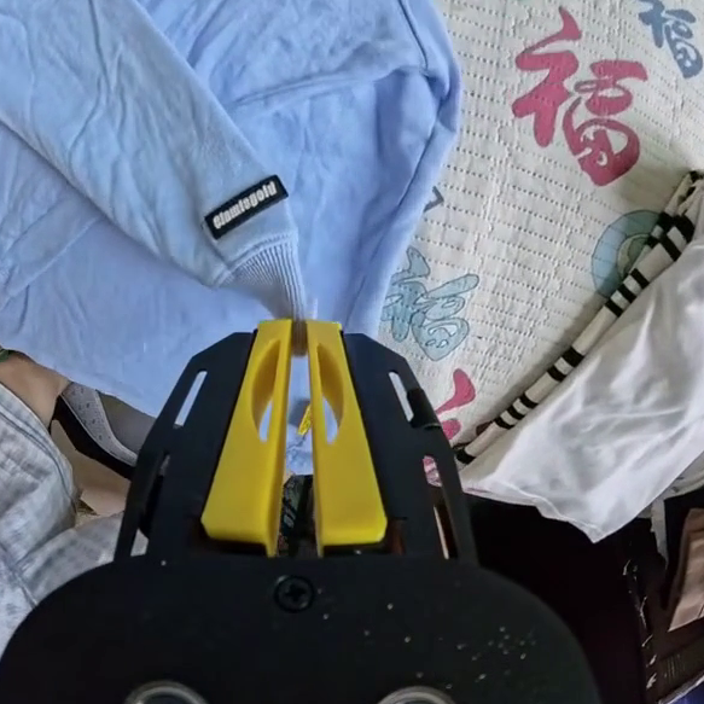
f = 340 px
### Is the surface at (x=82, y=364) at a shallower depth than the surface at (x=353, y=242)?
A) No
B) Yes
A

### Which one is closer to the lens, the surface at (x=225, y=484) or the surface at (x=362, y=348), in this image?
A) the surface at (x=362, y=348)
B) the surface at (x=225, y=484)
B

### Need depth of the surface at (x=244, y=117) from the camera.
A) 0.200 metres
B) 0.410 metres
A

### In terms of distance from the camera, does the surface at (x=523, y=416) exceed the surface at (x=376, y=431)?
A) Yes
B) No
A

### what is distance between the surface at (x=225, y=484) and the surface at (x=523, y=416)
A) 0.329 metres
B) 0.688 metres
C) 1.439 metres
A

